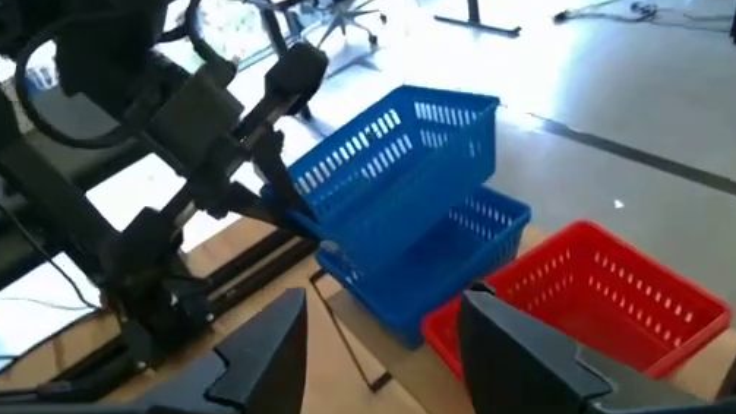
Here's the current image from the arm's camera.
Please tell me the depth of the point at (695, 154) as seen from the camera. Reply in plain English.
From where the picture was taken, the point at (695, 154) is about 190.6 centimeters away.
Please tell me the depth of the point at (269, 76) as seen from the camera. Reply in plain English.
From where the picture was taken, the point at (269, 76) is about 33.8 centimeters away.
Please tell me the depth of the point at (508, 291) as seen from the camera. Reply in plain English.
From where the picture was taken, the point at (508, 291) is about 35.7 centimeters away.
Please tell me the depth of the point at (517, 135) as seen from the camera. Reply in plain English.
From where the picture was taken, the point at (517, 135) is about 228.3 centimeters away.
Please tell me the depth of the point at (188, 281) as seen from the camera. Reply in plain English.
From where the picture was taken, the point at (188, 281) is about 67.3 centimeters away.
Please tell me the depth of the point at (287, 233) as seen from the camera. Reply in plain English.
From where the picture was taken, the point at (287, 233) is about 74.6 centimeters away.
